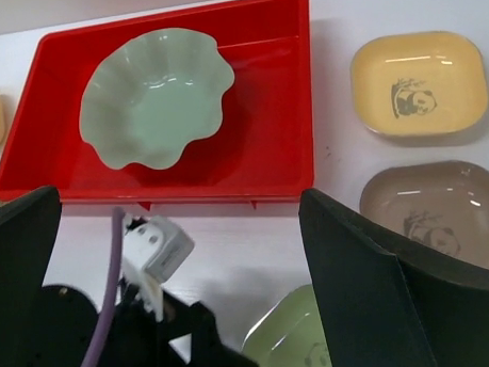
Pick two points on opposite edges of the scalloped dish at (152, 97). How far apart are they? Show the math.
Real span ≈ 21.2 cm
Opposite edges: (92, 147), (217, 52)
Span in pixels = √((217 − 92)² + (147 − 52)²) = 157 px
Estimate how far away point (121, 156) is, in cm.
56.2
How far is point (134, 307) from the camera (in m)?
0.328
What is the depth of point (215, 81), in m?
0.570
